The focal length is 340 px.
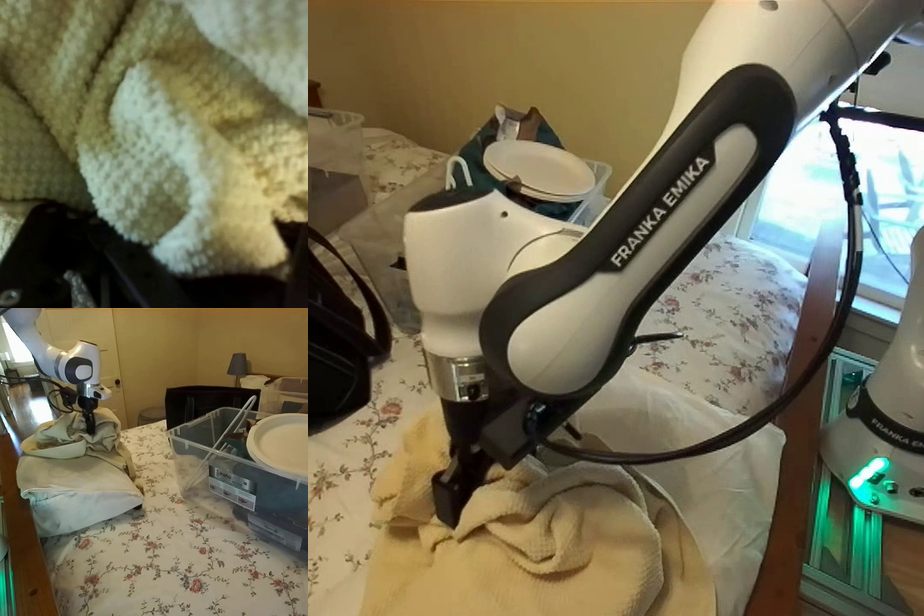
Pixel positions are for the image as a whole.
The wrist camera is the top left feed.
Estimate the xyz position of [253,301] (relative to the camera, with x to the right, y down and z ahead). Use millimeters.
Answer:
(24, 36, 85)

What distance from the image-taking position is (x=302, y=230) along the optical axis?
109mm

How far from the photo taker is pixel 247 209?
94mm

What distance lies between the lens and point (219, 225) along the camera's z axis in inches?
3.48

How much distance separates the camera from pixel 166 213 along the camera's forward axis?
0.100m

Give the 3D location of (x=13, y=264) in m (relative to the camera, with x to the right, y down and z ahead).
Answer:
(-0.040, 0.032, 0.092)

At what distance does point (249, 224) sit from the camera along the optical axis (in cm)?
9.3

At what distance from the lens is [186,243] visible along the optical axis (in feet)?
0.289

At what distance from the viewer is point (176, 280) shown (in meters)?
0.086

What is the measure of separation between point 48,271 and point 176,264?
0.036 metres

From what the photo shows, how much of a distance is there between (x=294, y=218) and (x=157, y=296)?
0.178 ft

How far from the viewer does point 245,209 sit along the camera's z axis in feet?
0.307

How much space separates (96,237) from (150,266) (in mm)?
25
